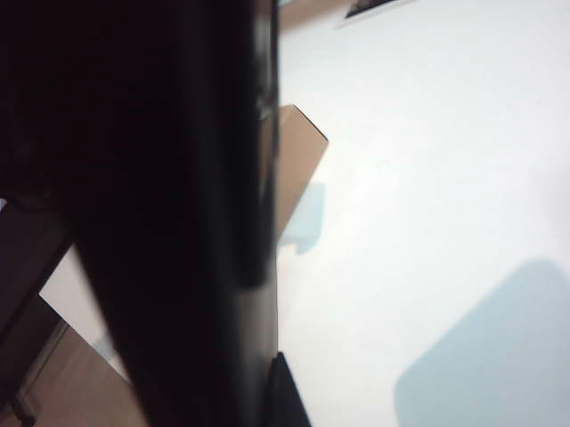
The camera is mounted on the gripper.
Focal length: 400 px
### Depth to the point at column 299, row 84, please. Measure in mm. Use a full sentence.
In camera coordinates, the point at column 299, row 84 has a depth of 603 mm.

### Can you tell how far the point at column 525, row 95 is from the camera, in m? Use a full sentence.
Along the camera's viewing axis, the point at column 525, row 95 is 0.327 m out.

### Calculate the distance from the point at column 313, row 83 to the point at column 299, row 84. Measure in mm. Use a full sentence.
The estimated distance from the point at column 299, row 84 to the point at column 313, row 83 is 31 mm.

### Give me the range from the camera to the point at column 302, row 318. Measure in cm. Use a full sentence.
Measured from the camera, the point at column 302, row 318 is 34.9 cm away.

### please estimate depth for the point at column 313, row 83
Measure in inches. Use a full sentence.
The camera sees the point at column 313, row 83 at a depth of 22.8 in.

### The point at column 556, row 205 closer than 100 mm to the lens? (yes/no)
No.

